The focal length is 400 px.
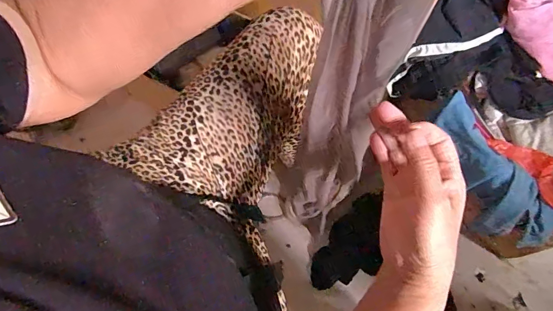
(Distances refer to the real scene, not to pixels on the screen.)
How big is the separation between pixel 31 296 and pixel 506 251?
904 millimetres

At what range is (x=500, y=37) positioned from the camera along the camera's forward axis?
2.005 feet

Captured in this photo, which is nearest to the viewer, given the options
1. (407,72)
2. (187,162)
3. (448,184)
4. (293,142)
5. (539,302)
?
(448,184)

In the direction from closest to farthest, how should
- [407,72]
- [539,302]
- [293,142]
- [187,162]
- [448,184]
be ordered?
[448,184]
[187,162]
[293,142]
[407,72]
[539,302]

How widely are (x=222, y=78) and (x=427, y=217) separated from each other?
1.046 ft

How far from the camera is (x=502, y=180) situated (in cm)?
61.1

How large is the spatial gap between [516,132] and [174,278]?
2.017 ft

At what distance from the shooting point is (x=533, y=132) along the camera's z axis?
2.142 feet

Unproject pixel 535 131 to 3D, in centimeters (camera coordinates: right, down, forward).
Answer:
(44.0, -4.2, 65.2)

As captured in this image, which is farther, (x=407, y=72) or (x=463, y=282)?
(x=463, y=282)

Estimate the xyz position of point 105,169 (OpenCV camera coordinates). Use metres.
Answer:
(-0.133, 0.011, 0.322)

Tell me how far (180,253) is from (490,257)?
0.773 metres

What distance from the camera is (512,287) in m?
0.841

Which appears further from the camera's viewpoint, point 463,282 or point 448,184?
point 463,282

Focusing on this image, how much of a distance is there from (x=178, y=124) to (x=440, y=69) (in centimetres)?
43.7

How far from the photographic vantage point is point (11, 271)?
205 millimetres

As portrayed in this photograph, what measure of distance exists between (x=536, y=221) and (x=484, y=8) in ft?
1.176

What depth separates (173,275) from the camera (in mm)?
317

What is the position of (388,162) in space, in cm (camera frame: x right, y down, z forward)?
(10.8, 0.7, 37.7)

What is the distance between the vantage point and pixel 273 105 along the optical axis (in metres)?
0.531

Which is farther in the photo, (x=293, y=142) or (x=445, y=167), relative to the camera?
(x=293, y=142)

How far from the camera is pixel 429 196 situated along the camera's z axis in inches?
12.17

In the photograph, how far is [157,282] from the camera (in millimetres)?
296
